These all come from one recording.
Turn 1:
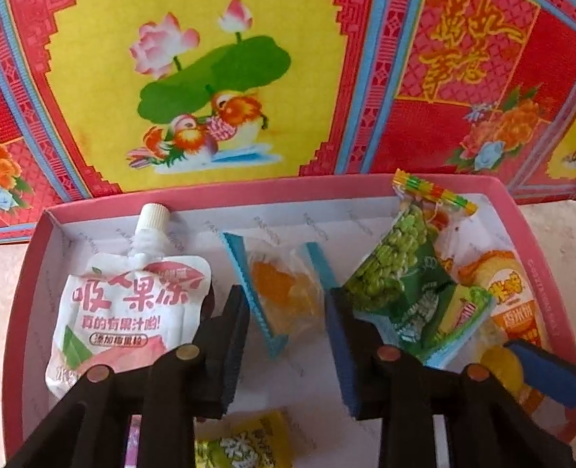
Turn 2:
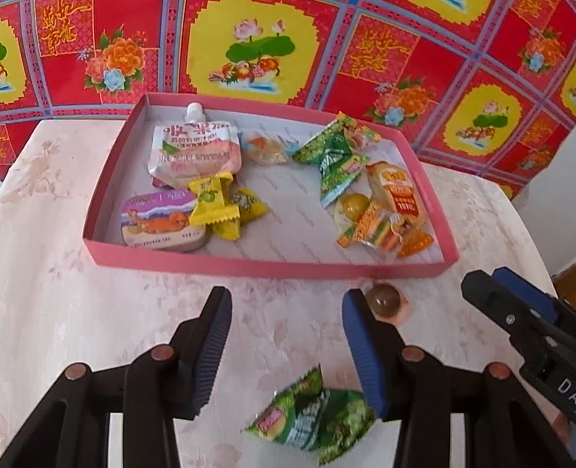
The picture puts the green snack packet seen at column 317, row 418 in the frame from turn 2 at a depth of 0.133 m.
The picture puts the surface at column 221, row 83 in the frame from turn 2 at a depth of 0.250 m.
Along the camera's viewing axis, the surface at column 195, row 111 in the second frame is 0.249 m out.
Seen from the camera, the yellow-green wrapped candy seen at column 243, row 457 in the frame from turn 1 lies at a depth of 0.088 m.
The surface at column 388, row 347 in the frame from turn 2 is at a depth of 0.084 m.
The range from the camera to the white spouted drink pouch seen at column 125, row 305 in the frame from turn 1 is 0.105 m.
